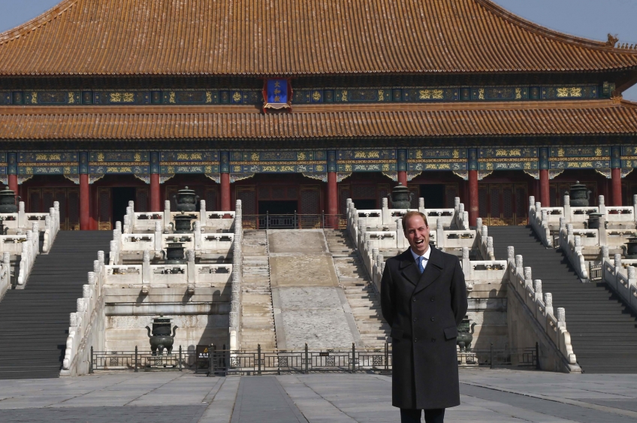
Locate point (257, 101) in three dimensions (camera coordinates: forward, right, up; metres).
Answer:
(49.34, -3.03, 5.46)

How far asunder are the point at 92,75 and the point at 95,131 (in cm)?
294

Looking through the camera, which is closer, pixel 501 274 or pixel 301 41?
pixel 501 274

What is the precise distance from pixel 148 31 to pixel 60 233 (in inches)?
781

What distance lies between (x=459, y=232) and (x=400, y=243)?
1.89m

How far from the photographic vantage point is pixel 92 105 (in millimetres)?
48333

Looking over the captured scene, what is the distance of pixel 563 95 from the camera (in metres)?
49.6

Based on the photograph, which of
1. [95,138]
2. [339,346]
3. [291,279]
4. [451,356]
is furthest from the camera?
[95,138]

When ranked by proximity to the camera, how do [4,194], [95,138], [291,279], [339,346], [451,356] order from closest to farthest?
[451,356], [339,346], [291,279], [4,194], [95,138]

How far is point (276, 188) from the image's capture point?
48842 mm

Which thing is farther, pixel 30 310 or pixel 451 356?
pixel 30 310

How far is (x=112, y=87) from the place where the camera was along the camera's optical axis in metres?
48.5

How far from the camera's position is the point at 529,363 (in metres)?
24.4

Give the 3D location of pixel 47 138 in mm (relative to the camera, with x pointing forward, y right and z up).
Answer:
(45512, -12444, 3351)

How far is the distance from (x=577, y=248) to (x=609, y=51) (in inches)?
909

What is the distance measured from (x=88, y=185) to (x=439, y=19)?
20.4 meters

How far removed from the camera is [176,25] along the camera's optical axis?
2070 inches

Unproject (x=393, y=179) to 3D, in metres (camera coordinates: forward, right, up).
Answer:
(46.91, 3.52, 1.51)

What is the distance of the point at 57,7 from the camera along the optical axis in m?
52.9

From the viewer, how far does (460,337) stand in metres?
24.9

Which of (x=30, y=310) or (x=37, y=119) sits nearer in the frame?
(x=30, y=310)

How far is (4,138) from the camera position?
45341 mm

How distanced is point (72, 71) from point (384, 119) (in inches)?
597
